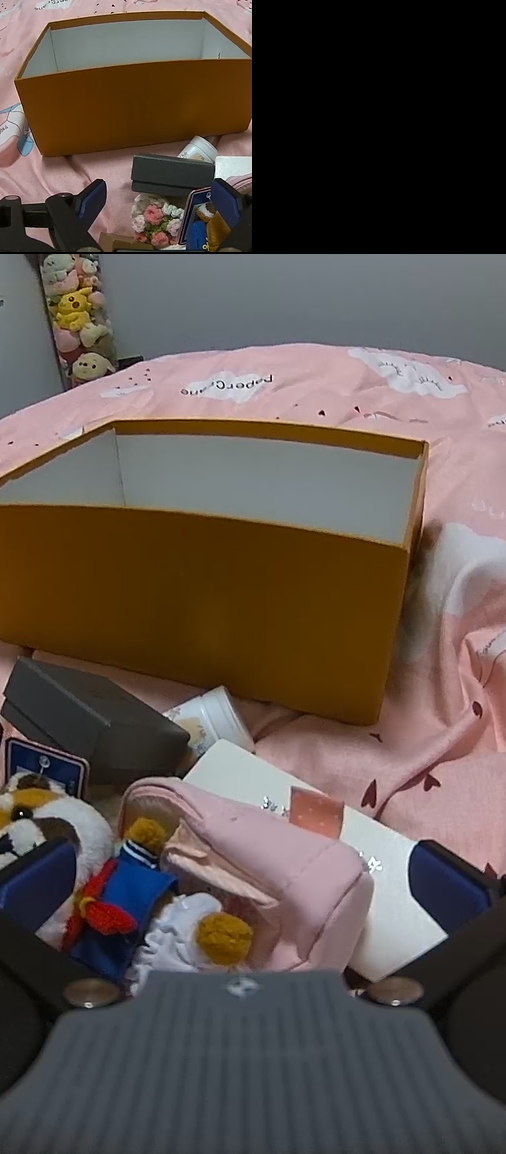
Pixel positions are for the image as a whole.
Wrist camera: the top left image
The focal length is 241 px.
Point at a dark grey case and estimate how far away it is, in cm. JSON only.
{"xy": [172, 174], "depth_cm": 21.0}
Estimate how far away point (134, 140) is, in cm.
30.4
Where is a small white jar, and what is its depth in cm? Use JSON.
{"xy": [199, 149], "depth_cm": 29.2}
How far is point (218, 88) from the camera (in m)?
0.28
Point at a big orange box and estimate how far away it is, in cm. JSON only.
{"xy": [141, 102], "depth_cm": 26.9}
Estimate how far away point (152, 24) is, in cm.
40.9
